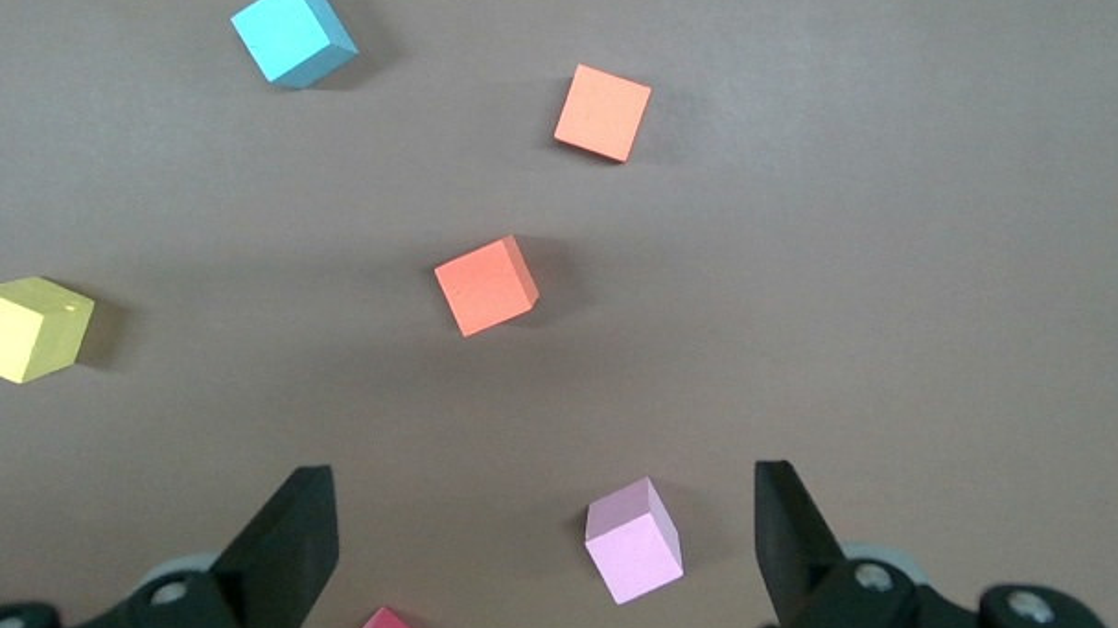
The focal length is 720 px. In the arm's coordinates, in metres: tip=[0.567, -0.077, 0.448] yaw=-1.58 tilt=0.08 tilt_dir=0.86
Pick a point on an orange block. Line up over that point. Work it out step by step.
Orange block: pixel (603, 109)
Spot straight below the gripper: (609, 249)
Gap right in the picture ≈ -0.001 m
Gap up in the picture ≈ 0.114 m
Picture right, in the arm's axes = (cos(yaw), sin(yaw)) = (cos(-1.58), sin(-1.58)) = (-0.009, -1.000)
Picture up, in the arm's axes = (-sin(yaw), cos(yaw)) = (1.000, -0.009)
Move = gap right × picture right + gap up × picture up = -0.001 × (-0.009, -1.000) + 0.114 × (1.000, -0.009) = (0.114, 0.000) m
Goal = tip + move = (0.567, -0.077) + (0.114, 0.000) = (0.681, -0.077) m
Distance to move = √(0.114² + 0.000²) = 0.114 m
Lined up already (within 0.02 m)? 0.114 ≥ 0.02, so no
